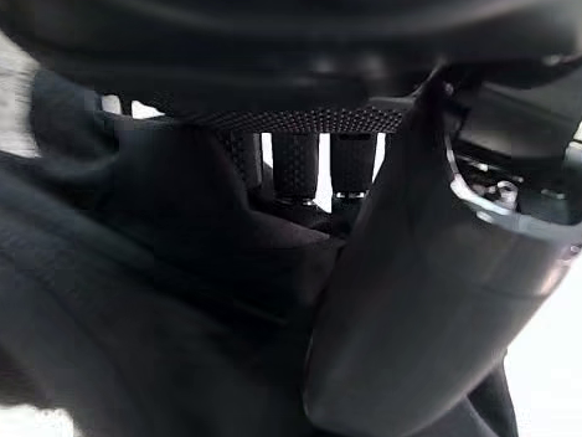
Operator: how far away is pixel (85, 373) from the camera in this shot
Give it in cm. Number only.
Robot: 10.5
Operator: Which object has the greater depth, pixel (61, 349) or pixel (51, 66)?
Robot: pixel (61, 349)
Operator: Along the optical axis, what's the offset from pixel (62, 3) to pixel (408, 415)? Give it in cm. Number only.
Robot: 3.2
